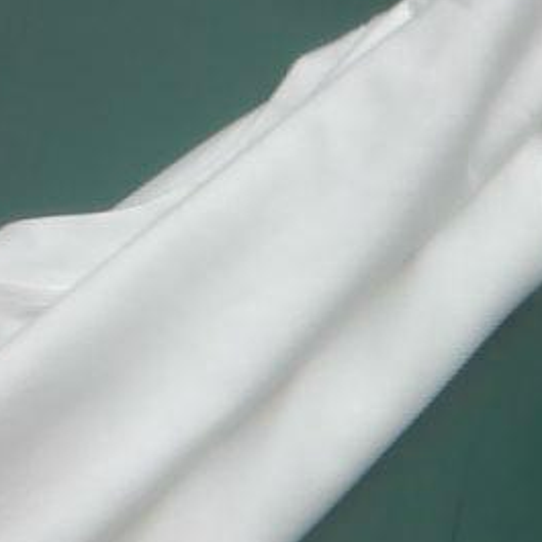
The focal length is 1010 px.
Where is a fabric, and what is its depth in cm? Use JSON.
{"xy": [17, 498], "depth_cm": 25.2}
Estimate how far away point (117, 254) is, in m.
0.271
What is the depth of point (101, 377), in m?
0.262
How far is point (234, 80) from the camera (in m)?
0.337
